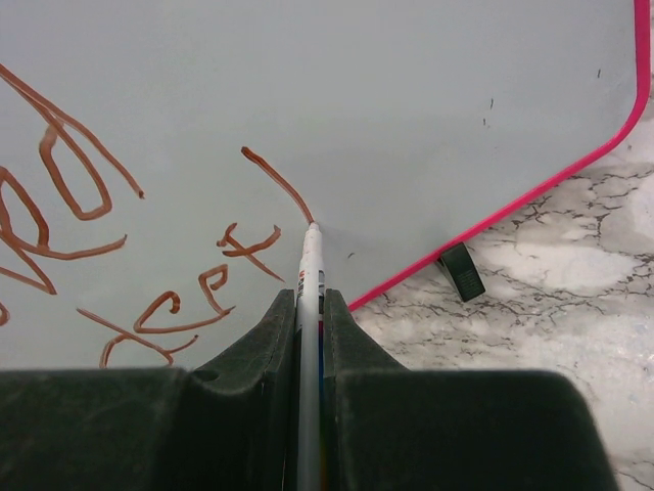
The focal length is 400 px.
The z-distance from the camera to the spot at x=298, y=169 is 6.7 inches.
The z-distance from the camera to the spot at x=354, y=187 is 7.1 inches.
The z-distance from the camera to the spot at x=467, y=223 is 8.2 inches.
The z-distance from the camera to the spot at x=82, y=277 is 7.0 inches.
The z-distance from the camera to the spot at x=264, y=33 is 5.4 inches.
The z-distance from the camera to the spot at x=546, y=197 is 9.0 inches.
